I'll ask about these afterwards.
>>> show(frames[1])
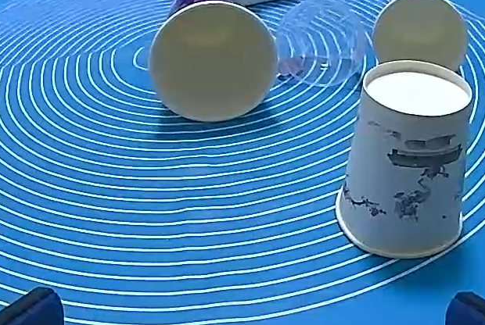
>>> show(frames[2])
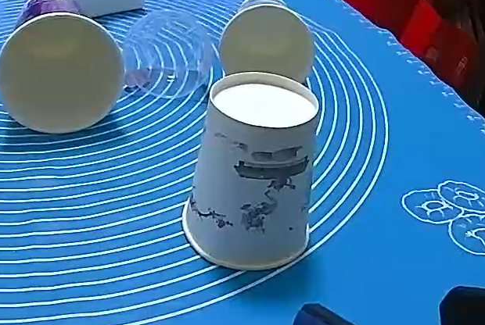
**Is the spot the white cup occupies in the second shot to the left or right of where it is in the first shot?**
Left.

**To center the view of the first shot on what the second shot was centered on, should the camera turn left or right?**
Right.

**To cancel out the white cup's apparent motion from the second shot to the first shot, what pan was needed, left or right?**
Right.

